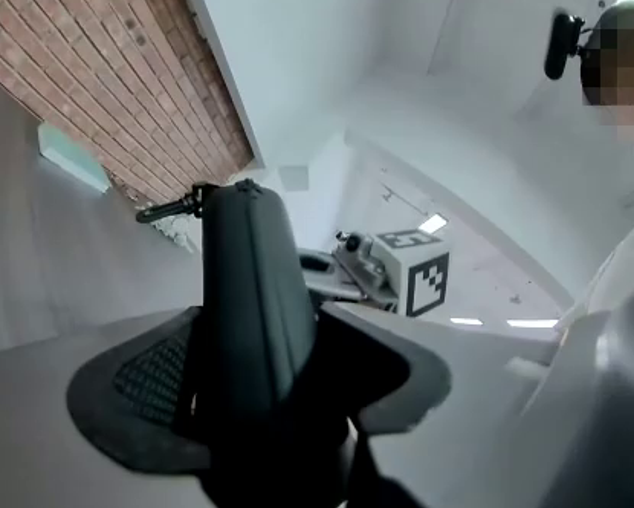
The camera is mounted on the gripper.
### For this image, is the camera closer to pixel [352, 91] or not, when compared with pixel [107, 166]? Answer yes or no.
No.

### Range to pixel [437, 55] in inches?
60.6 in.

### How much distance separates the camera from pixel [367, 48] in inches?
57.3 in.

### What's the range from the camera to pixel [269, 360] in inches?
3.7 in.

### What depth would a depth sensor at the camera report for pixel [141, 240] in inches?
21.9 in.

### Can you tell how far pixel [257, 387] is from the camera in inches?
3.6 in.

